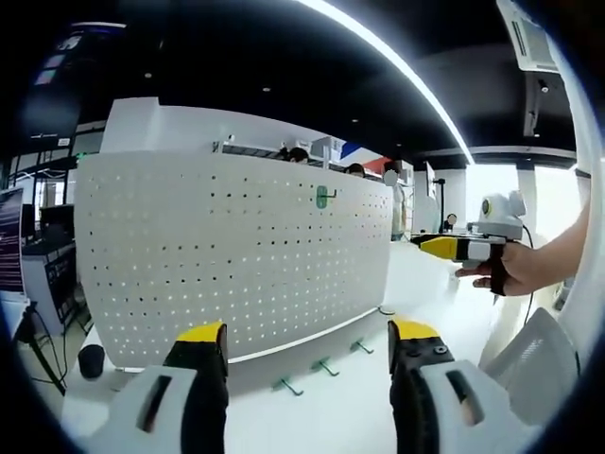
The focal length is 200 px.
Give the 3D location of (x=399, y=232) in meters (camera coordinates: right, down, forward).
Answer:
(1.129, 0.016, 2.231)

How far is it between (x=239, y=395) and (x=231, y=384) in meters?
0.03

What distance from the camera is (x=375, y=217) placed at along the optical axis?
0.50m

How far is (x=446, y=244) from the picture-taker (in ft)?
0.64

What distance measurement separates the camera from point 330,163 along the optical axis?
2996 millimetres

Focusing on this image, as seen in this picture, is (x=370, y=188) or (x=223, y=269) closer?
(x=223, y=269)

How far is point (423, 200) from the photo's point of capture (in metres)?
4.61

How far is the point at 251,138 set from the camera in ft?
8.78

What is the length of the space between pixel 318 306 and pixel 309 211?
8.13 inches

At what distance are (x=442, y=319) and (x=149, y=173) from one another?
0.74m

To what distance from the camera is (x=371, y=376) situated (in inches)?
10.92

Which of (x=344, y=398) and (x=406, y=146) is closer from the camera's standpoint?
(x=344, y=398)

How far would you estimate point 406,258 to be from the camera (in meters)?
1.23

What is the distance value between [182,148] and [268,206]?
2.62m

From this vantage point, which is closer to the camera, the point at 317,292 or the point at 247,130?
the point at 317,292

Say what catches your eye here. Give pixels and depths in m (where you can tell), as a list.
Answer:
- dark cylinder [88,362]
- white pegboard [236,255]: 0.303 m

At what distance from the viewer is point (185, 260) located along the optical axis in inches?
10.06

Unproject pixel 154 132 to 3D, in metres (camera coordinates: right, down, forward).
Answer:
(-1.995, -1.291, 1.834)
